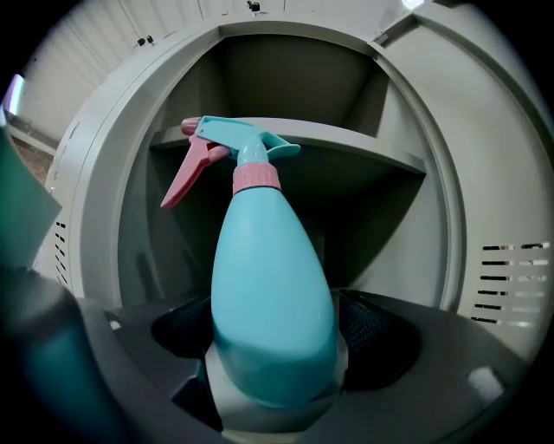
Measured from the camera, the surface at (357, 132) is 9.3 inches away.
From the viewpoint of this photo, the pink trigger at (187, 179) is 3.1 inches away.
The range from the camera to the surface at (361, 232) is 9.3 inches.
Checking the surface at (354, 185) against the surface at (350, 242), the one with less depth is the surface at (354, 185).
As for the surface at (299, 336) and the surface at (325, 170), the farther away is the surface at (325, 170).
Looking through the camera, the surface at (288, 169) is about 6.2 inches away.
